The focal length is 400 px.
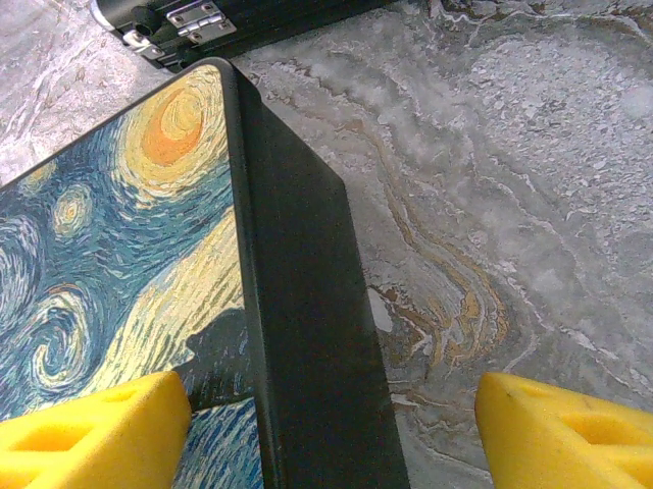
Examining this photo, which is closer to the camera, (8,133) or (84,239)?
(84,239)

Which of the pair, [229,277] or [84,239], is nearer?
[229,277]

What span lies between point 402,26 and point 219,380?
0.187m

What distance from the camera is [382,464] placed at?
12.7 cm

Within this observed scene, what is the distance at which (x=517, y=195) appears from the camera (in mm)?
152

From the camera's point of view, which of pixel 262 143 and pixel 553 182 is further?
pixel 553 182

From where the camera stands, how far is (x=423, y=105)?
0.593 feet

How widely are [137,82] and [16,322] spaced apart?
0.748ft

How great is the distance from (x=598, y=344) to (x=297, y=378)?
0.101 m

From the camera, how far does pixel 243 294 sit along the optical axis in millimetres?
94

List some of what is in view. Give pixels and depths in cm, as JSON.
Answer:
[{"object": "painted box", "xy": [123, 225], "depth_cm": 11.9}]

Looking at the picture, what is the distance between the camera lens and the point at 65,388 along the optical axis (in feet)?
0.371

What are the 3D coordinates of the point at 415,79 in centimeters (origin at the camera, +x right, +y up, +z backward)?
(4.1, 7.8, -18.6)

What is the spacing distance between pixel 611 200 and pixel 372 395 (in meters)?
0.108

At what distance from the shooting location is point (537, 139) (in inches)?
6.07

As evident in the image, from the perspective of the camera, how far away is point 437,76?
0.596 ft

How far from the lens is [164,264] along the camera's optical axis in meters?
0.108

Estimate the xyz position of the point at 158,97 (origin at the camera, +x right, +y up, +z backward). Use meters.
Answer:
(-0.054, 0.047, -0.127)
